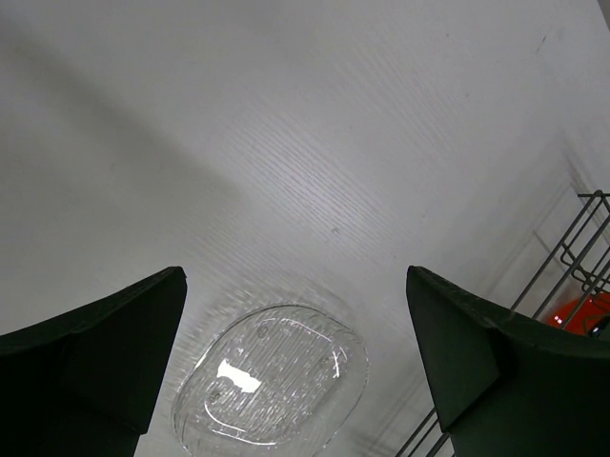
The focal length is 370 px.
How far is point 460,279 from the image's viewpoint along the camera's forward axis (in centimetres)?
34.4

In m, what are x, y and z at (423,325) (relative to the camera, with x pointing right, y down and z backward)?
(0.041, 0.032, -0.130)

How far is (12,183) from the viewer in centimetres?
19.8

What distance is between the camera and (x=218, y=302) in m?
0.261

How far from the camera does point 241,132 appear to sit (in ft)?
0.770

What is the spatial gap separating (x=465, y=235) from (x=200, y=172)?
0.233 m

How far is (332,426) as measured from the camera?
0.335 m

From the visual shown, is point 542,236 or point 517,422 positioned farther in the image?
point 542,236

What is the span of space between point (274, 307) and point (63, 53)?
0.199 m

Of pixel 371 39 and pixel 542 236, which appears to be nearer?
pixel 371 39

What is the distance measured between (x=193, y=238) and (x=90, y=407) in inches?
6.40

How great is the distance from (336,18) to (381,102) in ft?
0.204

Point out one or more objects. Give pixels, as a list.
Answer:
- clear plate (272, 386)

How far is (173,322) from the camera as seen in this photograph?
5.50 inches

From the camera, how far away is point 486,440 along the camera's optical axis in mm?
86

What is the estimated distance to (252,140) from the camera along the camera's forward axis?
238mm

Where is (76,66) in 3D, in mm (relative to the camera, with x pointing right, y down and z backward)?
(-122, -88, -194)

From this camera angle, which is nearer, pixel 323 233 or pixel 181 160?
pixel 181 160
